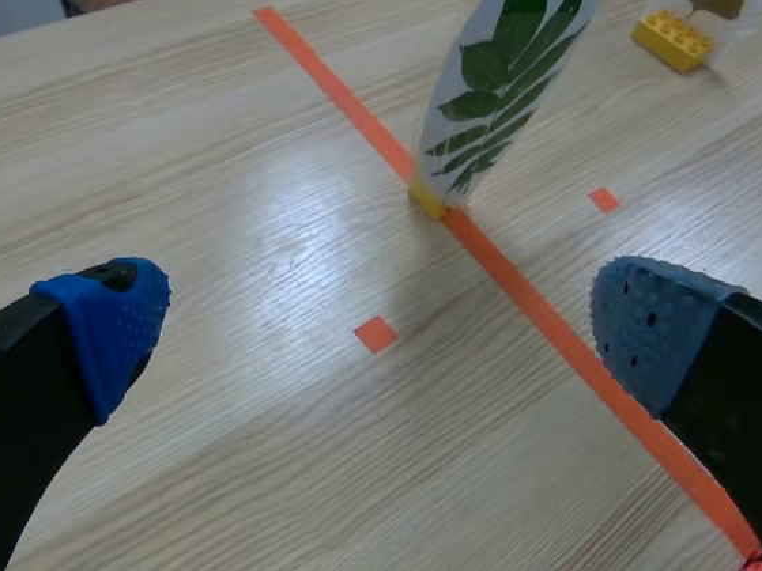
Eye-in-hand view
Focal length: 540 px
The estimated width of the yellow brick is 4.0 cm.
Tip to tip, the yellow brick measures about 6.7 cm.
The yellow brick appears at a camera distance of 48.0 cm.
